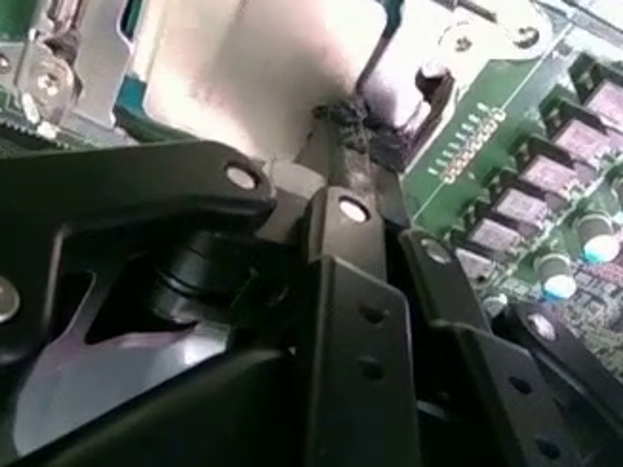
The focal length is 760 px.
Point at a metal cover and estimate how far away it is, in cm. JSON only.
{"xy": [250, 40], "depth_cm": 14.5}
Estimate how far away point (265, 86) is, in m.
0.152
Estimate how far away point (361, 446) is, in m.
0.071
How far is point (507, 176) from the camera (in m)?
0.168
